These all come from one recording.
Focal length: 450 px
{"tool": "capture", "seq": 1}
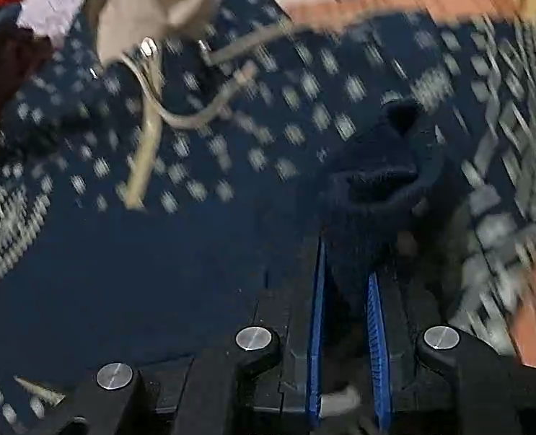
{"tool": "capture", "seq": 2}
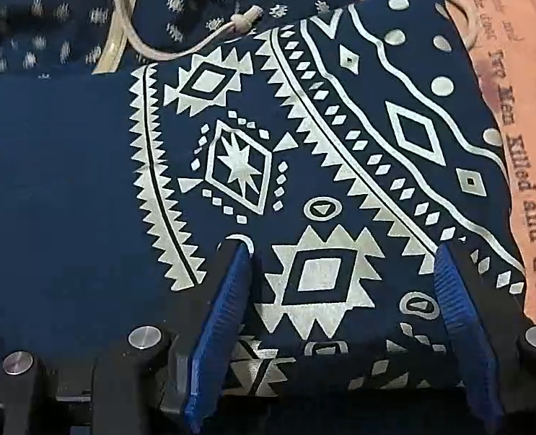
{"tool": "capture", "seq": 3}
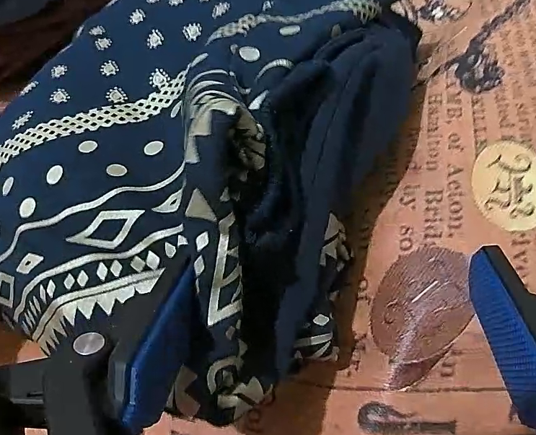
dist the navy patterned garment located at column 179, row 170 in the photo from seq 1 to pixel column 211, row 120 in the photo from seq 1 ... 4 cm.
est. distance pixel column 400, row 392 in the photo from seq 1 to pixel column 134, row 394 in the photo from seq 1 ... 4 cm.
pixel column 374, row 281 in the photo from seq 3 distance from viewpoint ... 15 cm.
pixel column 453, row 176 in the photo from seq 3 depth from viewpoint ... 16 cm.
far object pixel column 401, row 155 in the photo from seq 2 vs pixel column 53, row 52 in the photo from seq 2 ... Pixel column 53, row 52 in the photo from seq 2.
